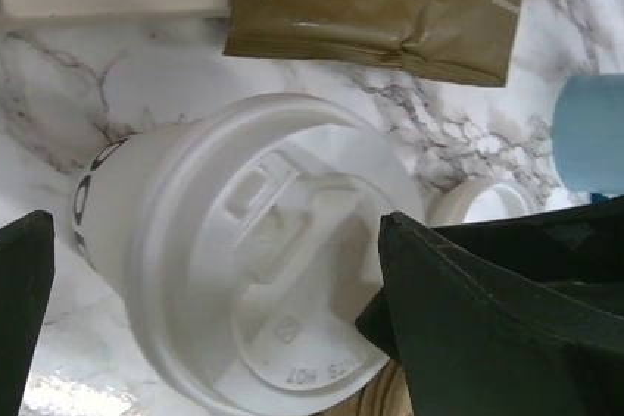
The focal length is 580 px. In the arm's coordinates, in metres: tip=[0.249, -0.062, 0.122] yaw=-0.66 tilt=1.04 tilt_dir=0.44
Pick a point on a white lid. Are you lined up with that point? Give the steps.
White lid: pixel (255, 268)
Spot straight below the gripper: (216, 226)
Offset right in the image ≈ -0.003 m
Offset up in the image ≈ -0.007 m
Image right, in the arm's axes = (cos(yaw), sin(yaw)) = (cos(-0.66), sin(-0.66)) = (0.790, -0.613)
Image up, in the arm's axes = (-sin(yaw), cos(yaw)) = (0.613, 0.790)
Move = offset right × image right + offset up × image up = -0.003 × (0.790, -0.613) + (-0.007) × (0.613, 0.790) = (-0.007, -0.004) m
New position = tip + move = (0.249, -0.062) + (-0.007, -0.004) = (0.242, -0.066) m
Distance to move = √((-0.007)² + (-0.004)²) = 0.008 m
Lined up (within 0.02 m)? 0.008 < 0.02, so yes
